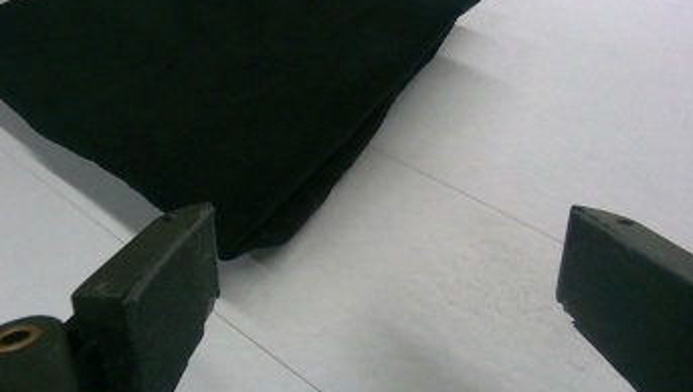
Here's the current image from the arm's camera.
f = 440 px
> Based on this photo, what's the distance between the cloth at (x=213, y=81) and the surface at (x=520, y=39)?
166 mm
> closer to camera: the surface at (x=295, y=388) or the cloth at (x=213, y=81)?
the surface at (x=295, y=388)
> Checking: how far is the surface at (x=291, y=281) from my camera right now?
153 mm
